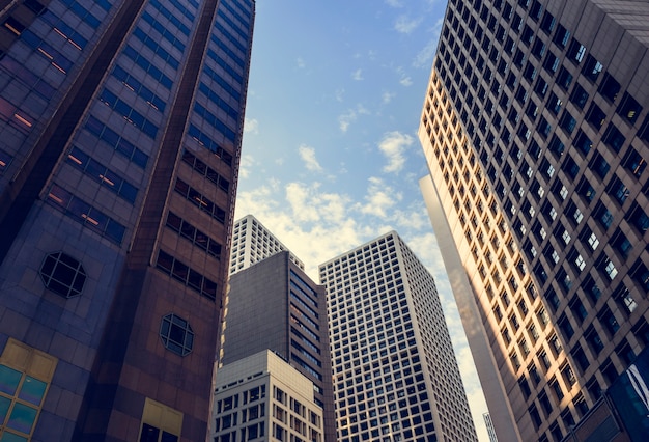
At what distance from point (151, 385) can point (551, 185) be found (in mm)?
42253

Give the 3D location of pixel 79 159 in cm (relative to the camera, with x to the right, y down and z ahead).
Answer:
(-2028, -510, 4191)

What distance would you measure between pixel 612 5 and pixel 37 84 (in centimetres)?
4973

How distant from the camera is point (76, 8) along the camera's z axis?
52219mm

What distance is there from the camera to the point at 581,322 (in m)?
47.2

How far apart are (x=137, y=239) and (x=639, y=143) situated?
1647 inches

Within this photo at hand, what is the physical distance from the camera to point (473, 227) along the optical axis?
7150 centimetres

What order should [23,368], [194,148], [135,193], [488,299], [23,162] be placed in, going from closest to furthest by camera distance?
[23,368] < [23,162] < [135,193] < [194,148] < [488,299]

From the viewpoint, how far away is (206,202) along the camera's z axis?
53.3m

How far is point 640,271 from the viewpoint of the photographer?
3988cm

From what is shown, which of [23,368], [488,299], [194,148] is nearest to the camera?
[23,368]

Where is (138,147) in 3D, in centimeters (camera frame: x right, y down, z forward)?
(-1779, -699, 4844)

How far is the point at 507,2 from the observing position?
205 ft

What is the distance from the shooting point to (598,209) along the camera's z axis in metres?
45.2

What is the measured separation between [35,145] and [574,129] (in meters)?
47.5

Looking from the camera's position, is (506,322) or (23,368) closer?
(23,368)

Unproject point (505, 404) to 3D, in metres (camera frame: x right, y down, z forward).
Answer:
(23.27, 23.54, 65.19)

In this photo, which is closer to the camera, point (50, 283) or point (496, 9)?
point (50, 283)

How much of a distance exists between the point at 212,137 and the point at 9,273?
3170 centimetres

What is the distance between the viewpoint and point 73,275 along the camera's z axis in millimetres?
35125

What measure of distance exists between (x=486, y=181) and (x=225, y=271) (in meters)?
37.0

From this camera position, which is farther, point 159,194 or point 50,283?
point 159,194

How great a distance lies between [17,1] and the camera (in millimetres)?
44656
